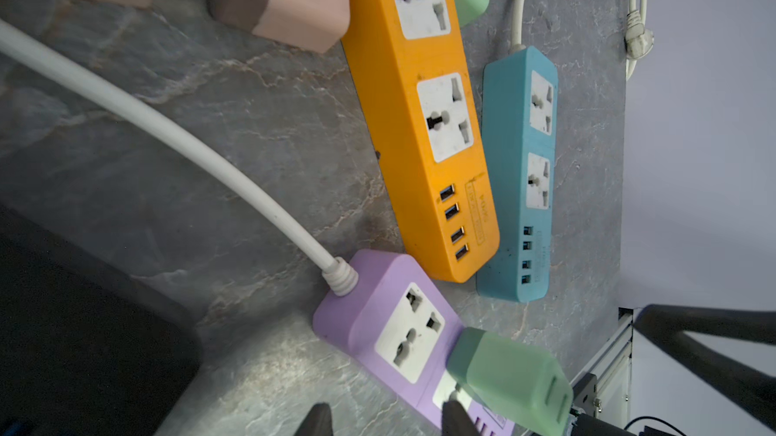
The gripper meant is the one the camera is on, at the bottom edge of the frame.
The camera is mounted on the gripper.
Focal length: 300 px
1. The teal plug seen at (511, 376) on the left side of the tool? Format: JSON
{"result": false}
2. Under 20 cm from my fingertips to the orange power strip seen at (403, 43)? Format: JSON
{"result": true}
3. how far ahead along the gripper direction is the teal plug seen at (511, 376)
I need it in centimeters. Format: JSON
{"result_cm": 3.0}
